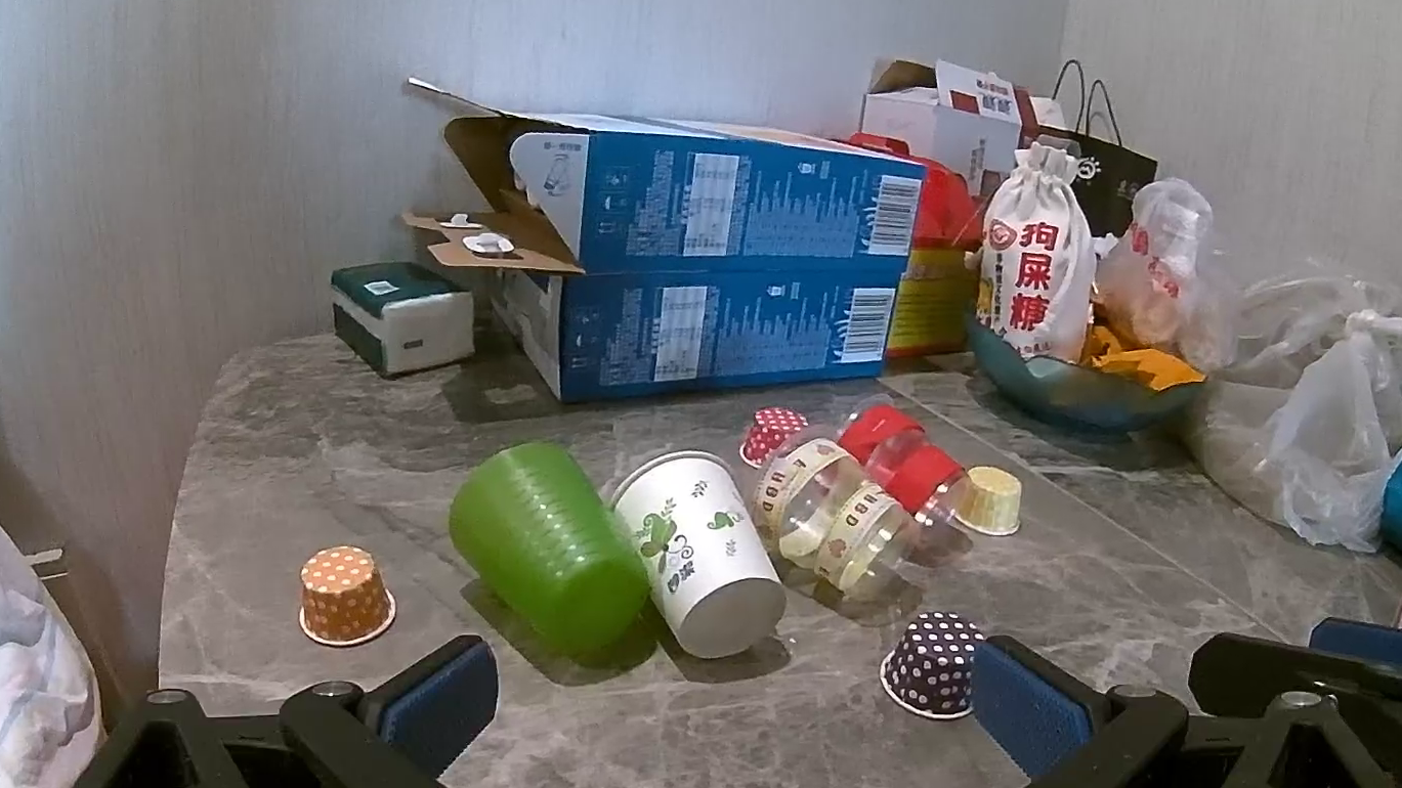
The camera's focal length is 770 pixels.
- Estimate the white paper cup at pixel x=718, y=591's real width, not how big it looks in the image. (in centimetres)
= 5.1
- Is the green plastic cup at pixel x=529, y=521 more than 9 cm in width?
= No.
- What is the length of the green plastic cup at pixel x=529, y=521 at its widest or tallest, whichever is longer, in centimetres?
= 9.8
- Compute the real length of the white paper cup at pixel x=718, y=591. (in centimetres)
= 9.6
- Depth of the green plastic cup at pixel x=529, y=521 from the viewer, in centimetres?
= 31.7
